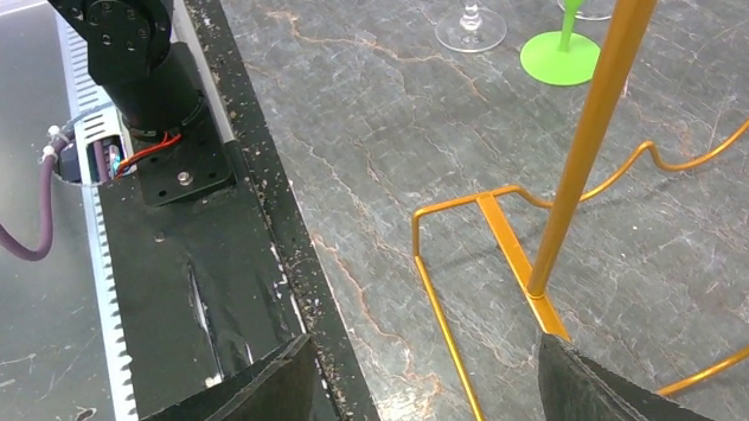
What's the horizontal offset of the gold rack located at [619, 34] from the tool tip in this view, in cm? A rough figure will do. 5 centimeters to the right, roughly.
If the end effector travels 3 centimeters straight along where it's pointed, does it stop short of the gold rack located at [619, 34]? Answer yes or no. yes
